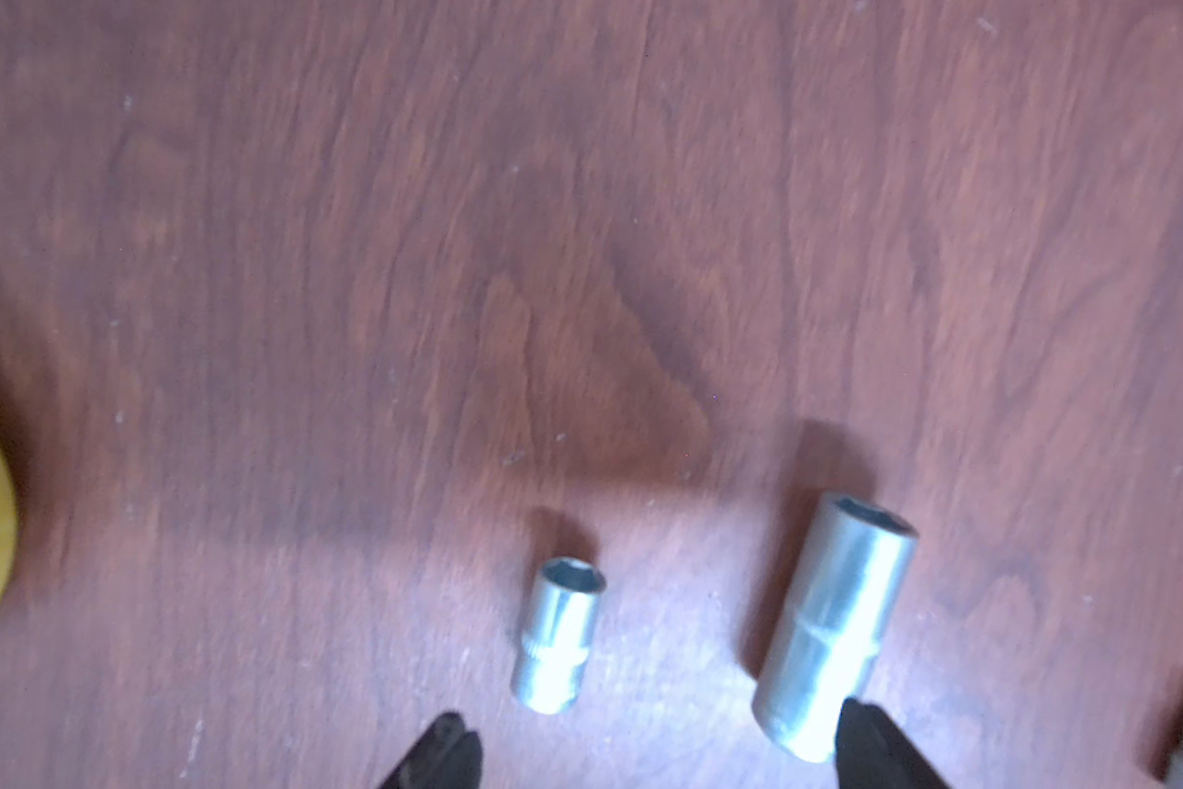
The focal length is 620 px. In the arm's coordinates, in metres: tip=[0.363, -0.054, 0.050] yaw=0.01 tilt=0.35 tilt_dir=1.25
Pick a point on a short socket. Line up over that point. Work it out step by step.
Short socket: pixel (558, 623)
Where the gripper would land: (646, 604)
Gap right in the picture ≈ -0.017 m
Gap up in the picture ≈ 0.004 m
Picture right, in the arm's axes = (cos(yaw), sin(yaw)) = (cos(0.01), sin(0.01)) = (1.000, 0.010)
Picture up, in the arm's axes = (-sin(yaw), cos(yaw)) = (-0.010, 1.000)
Move = gap right × picture right + gap up × picture up = -0.017 × (1.000, 0.010) + 0.004 × (-0.010, 1.000) = (-0.017, 0.004) m
Goal = tip + move = (0.363, -0.054) + (-0.017, 0.004) = (0.346, -0.050) m
Distance to move = √((-0.017)² + 0.004²) = 0.017 m
Lined up already (within 0.02 m)? 0.017 < 0.02, so yes
